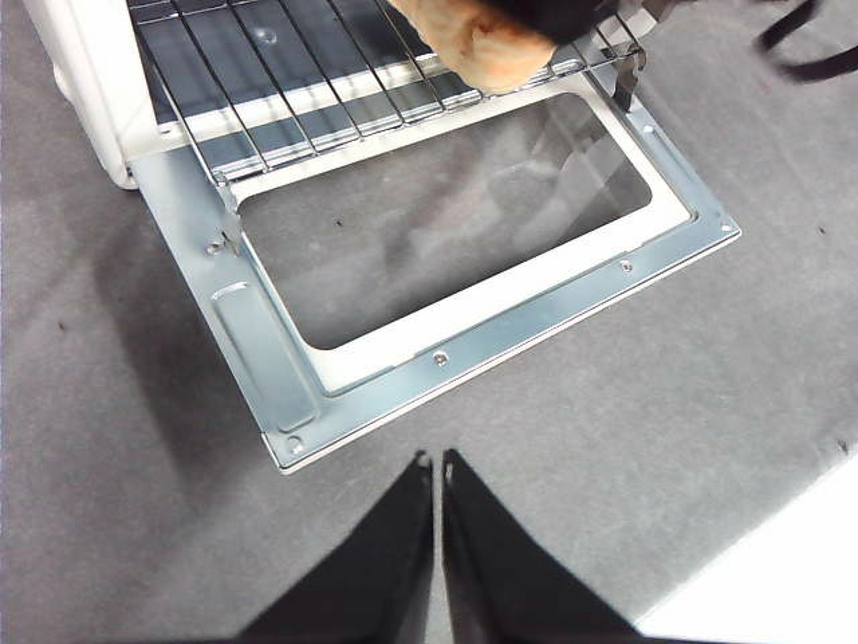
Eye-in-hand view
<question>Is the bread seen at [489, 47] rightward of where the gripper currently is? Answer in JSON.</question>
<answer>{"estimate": true}</answer>
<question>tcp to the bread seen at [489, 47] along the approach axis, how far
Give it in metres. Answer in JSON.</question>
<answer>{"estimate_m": 0.134}</answer>
